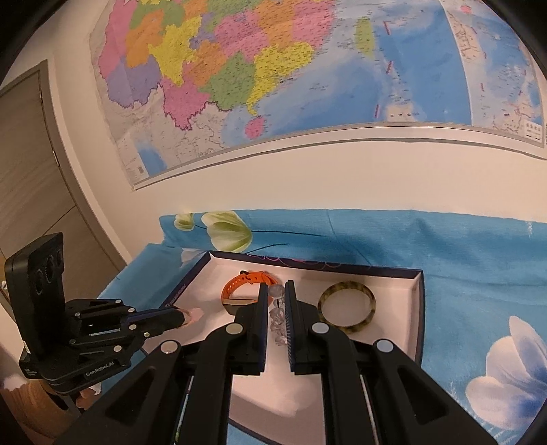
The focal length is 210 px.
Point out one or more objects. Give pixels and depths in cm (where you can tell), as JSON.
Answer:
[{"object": "watch band", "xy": [230, 287]}, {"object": "clear bead bracelet", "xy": [279, 318]}, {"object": "grey door", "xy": [27, 164]}, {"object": "bangle", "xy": [347, 310]}, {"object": "box", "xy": [419, 307], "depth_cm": 15.3}, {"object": "large map", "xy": [273, 68], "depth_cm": 19.0}]

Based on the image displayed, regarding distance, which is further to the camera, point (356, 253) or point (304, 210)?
point (304, 210)

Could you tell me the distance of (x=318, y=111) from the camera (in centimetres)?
20.8

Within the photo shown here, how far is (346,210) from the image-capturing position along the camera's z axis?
26.9cm

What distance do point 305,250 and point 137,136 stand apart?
464 millimetres

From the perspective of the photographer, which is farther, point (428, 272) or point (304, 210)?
point (304, 210)

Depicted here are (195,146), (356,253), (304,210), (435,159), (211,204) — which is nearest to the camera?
(435,159)

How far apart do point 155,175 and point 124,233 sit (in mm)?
712

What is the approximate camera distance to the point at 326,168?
0.828 feet

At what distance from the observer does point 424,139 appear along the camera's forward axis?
168mm

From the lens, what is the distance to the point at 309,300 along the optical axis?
225 mm

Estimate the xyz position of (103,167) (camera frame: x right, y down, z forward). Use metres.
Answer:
(-0.691, -0.278, 0.599)

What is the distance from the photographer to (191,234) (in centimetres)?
45.1

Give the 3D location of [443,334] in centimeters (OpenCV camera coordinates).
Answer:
(15.8, 9.1, 13.3)

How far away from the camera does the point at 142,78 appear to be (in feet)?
0.87

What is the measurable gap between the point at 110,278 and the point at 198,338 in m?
1.25

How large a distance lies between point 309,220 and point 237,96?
0.665 feet

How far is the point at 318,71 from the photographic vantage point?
0.571 ft
